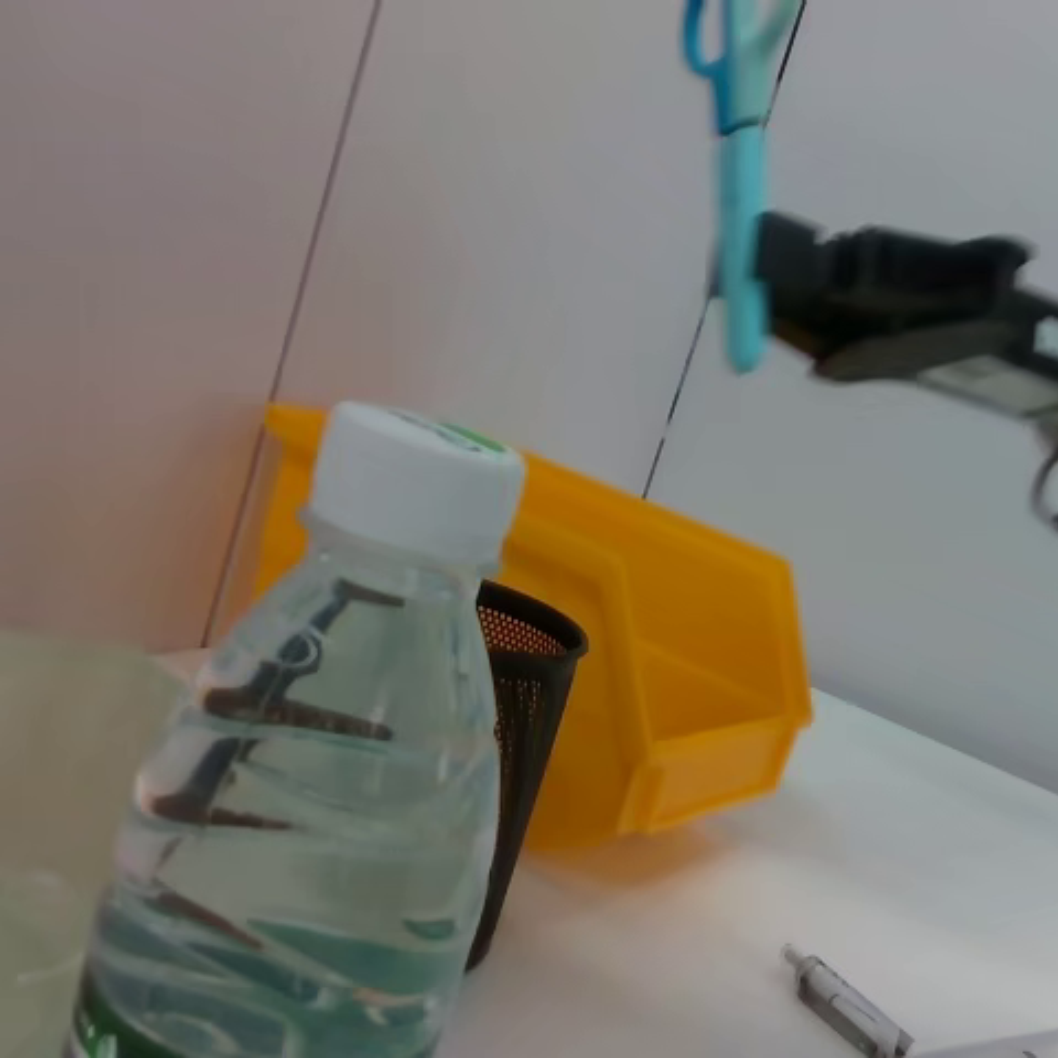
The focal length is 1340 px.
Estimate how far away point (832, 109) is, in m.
0.914
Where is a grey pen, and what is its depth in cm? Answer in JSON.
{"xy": [829, 997], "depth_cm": 45.2}
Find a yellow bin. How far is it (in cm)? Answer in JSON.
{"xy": [688, 706], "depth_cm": 58.9}
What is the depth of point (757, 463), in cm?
94.1
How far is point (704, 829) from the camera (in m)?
0.582
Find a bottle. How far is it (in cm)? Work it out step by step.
Position in the image: (292, 909)
Opposite edges: (175, 717), (496, 806)
Apparent size = √((496 − 175)² + (806 − 717)²) = 333 px
Actual size ≈ 5.3 cm
Depth = focal length × actual size / apparent size = 1340 × 5.3 / 333 = 21.3 cm
